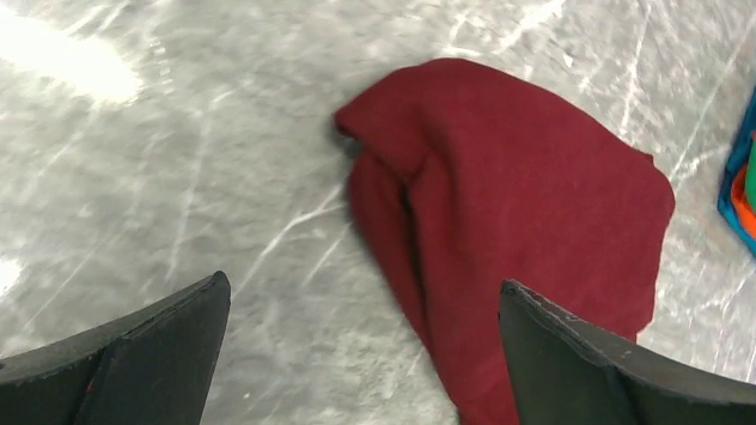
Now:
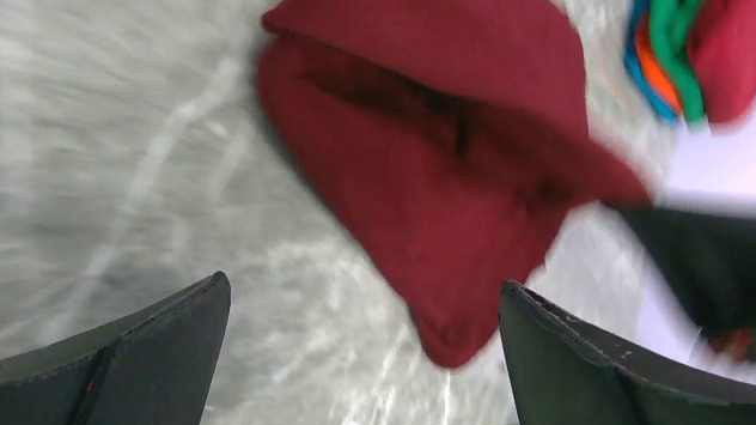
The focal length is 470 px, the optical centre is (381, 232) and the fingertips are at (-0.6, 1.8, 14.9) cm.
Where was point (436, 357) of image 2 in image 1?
out of view
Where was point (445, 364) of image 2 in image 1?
out of view
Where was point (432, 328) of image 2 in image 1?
out of view
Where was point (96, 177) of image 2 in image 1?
[225, 262]
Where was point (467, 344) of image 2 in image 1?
out of view
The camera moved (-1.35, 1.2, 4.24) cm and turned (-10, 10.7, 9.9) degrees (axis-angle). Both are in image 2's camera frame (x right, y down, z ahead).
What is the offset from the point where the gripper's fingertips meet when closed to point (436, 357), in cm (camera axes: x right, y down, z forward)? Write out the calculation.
In image 1: out of view, so can't triangulate
Estimated depth: about 33.6 cm
Right of the camera = (x - centre x) * depth / focal length = (436 - 381) * 33.6 / 470 = 3.9 cm
Down from the camera = (y - centre y) * depth / focal length = (357 - 232) * 33.6 / 470 = 8.9 cm
From the fingertips = (right, down, depth) - fingertips = (3.9, 8.9, 33.6) - (-0.6, 1.8, 14.9) = (4.5, 7.1, 18.7) cm
Would the fingertips close on that exact spot? no
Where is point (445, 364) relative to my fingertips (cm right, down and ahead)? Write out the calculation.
In image 1: out of view, so can't triangulate
Estimated depth: about 33.7 cm
Right of the camera = (x - centre x) * depth / focal length = (445 - 381) * 33.7 / 470 = 4.6 cm
Down from the camera = (y - centre y) * depth / focal length = (364 - 232) * 33.7 / 470 = 9.5 cm
From the fingertips = (right, down, depth) - fingertips = (4.6, 9.5, 33.7) - (-0.6, 1.8, 14.9) = (5.2, 7.7, 18.8) cm
Would the fingertips close on that exact spot? no
